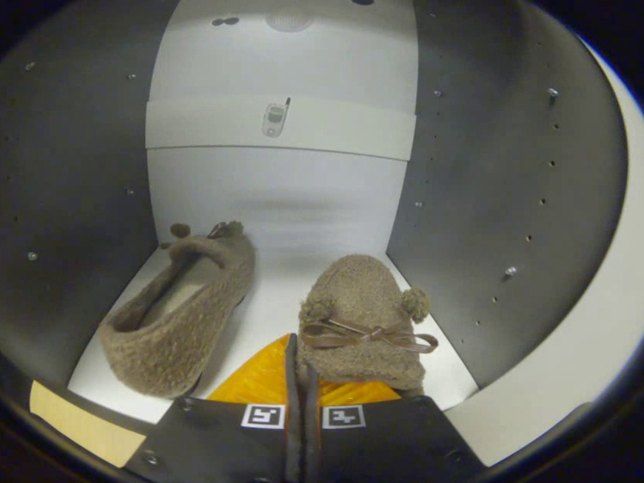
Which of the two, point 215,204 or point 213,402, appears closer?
point 213,402

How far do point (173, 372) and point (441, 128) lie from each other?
0.323 m

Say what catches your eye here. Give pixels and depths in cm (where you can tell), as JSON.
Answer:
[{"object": "white cabinet floor", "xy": [273, 306], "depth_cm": 22.4}, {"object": "open shoe cabinet", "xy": [41, 182]}]

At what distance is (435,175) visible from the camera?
0.769 feet

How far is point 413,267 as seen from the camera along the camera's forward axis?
0.278m

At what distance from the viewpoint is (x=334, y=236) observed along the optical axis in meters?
0.342

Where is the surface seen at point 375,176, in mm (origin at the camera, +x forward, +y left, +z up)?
(305, -68, 93)

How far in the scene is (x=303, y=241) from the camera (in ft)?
1.126

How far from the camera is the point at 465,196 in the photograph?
0.191m

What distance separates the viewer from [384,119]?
265mm

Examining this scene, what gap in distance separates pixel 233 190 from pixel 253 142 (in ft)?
0.241

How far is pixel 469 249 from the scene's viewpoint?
0.185 meters

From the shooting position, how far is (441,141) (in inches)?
8.58

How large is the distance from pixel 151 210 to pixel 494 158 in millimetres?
393

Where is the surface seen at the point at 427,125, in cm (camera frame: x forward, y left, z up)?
(24.0, -12.1, 14.8)

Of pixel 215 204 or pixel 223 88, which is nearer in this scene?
pixel 223 88

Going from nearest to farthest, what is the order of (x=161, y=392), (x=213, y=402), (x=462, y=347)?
(x=213, y=402) < (x=161, y=392) < (x=462, y=347)

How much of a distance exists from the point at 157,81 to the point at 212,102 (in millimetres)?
88
